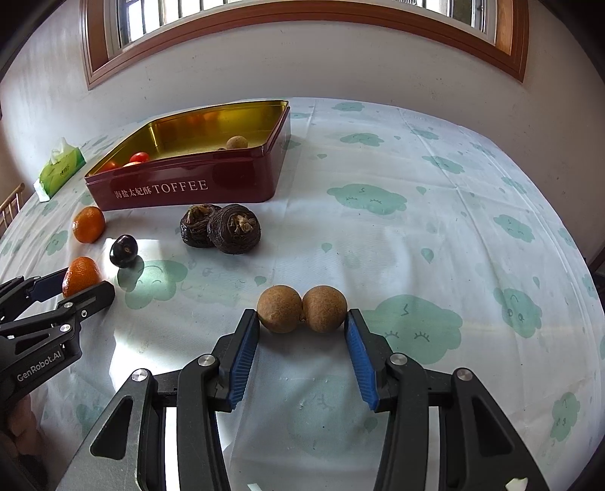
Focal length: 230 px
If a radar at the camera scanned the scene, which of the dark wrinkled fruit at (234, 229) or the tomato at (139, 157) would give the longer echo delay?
the tomato
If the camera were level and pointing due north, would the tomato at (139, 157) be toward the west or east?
west
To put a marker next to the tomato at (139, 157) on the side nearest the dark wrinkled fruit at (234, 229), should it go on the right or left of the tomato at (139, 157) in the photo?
right
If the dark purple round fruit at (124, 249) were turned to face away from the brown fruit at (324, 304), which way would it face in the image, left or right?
left
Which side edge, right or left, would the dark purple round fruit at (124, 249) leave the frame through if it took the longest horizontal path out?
right
